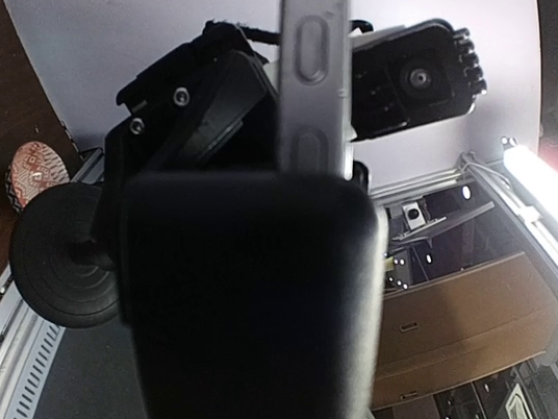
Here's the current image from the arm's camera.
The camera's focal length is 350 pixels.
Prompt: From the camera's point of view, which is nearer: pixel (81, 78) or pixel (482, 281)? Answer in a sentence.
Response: Comparing how far pixel (81, 78) and pixel (482, 281) are from the camera, the nearer is pixel (81, 78).

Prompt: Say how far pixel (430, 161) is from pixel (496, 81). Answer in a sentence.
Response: Pixel (430, 161) and pixel (496, 81) sit about 0.219 metres from each other.

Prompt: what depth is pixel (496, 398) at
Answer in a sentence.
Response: The range from the camera to pixel (496, 398) is 3.625 metres.

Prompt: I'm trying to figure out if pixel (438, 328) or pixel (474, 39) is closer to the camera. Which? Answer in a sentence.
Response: Measured from the camera, the closer of pixel (438, 328) and pixel (474, 39) is pixel (474, 39).

